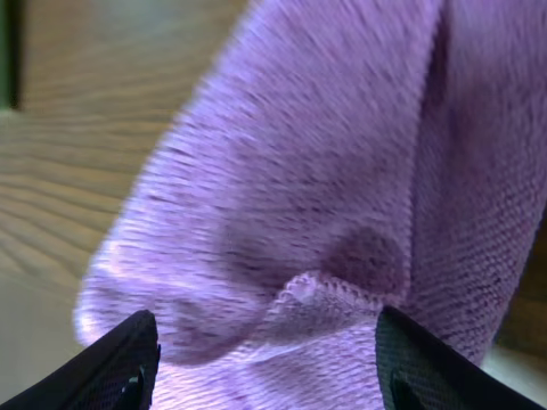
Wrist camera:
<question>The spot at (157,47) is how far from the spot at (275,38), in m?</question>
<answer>0.069 meters</answer>
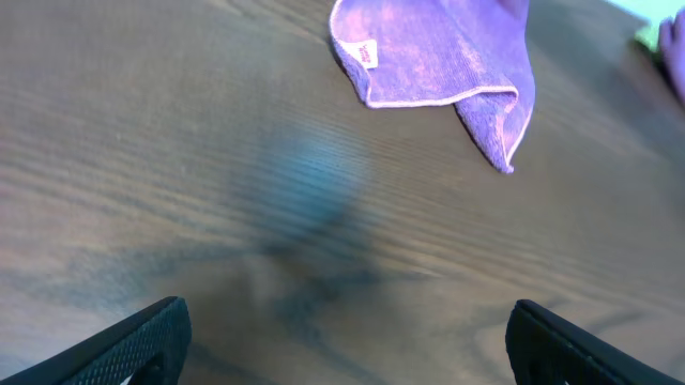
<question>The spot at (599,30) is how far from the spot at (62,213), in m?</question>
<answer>0.671 meters</answer>
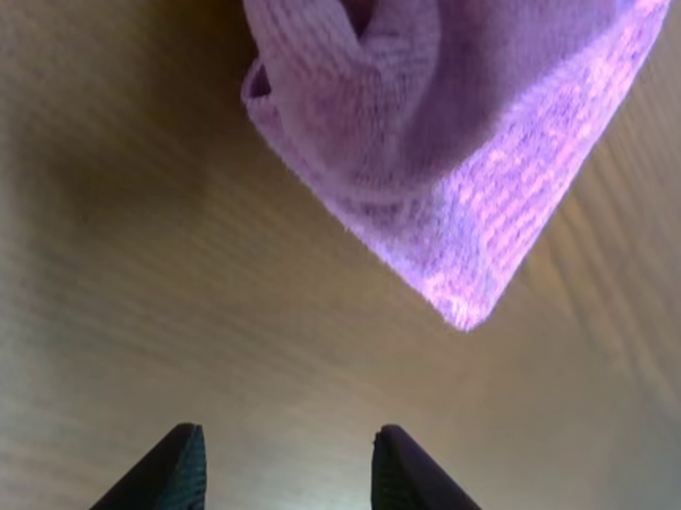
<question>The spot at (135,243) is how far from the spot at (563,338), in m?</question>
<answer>0.236 meters</answer>
